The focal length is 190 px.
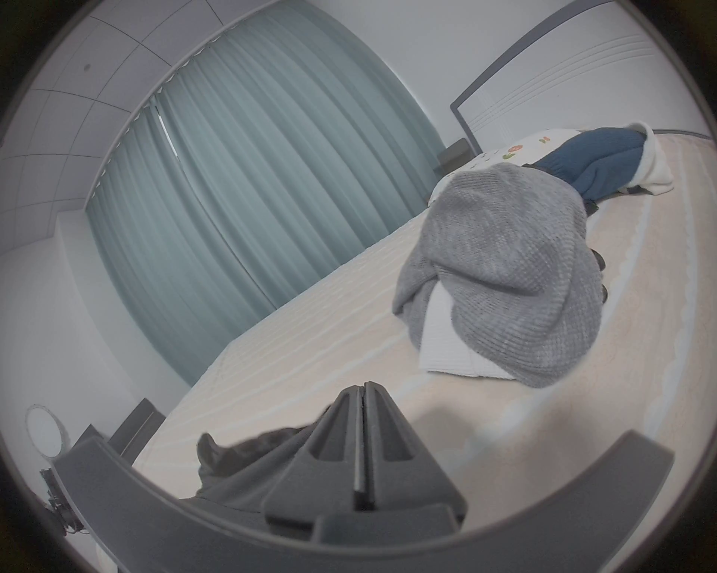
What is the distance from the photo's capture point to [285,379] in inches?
11.87

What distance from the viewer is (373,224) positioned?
1259 mm

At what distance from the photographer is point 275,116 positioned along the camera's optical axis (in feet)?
3.277

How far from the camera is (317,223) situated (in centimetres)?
122.3

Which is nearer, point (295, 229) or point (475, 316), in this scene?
point (475, 316)

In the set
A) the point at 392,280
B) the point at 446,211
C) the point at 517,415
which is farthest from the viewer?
the point at 392,280

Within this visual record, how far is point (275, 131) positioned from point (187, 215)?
2.982 feet

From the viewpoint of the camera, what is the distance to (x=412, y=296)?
0.234 m

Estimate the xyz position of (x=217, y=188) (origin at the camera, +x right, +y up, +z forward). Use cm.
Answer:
(-100.1, 69.8, 110.1)

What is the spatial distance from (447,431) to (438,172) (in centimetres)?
157.6

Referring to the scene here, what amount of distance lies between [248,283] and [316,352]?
122.7 cm

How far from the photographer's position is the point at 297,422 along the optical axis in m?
0.193

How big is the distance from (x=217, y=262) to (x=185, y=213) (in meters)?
0.495

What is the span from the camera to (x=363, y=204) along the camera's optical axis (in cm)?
122.2

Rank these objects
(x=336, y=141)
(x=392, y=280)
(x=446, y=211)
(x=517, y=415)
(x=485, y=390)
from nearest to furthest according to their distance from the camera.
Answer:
(x=517, y=415) → (x=485, y=390) → (x=446, y=211) → (x=392, y=280) → (x=336, y=141)

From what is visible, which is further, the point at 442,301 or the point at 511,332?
the point at 442,301

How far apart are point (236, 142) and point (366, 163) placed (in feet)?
3.097

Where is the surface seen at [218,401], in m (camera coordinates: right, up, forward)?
(-0.355, -0.292, 0.381)

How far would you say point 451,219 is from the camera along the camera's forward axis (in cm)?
15.3

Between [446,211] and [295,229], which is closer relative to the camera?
[446,211]

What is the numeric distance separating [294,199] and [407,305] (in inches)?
47.37

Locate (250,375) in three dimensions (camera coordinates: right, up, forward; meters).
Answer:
(-0.262, -0.218, 0.412)

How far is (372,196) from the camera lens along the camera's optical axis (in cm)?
121.9
